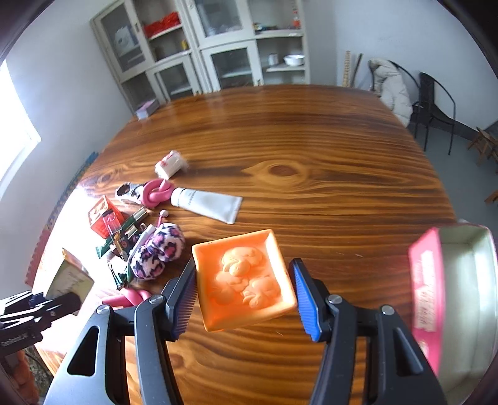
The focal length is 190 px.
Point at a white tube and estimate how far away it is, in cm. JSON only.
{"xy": [222, 207], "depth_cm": 27.0}
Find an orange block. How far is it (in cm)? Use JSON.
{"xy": [244, 286], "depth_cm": 10.2}
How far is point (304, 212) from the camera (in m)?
0.250
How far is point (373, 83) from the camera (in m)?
1.058
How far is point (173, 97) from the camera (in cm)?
145.0
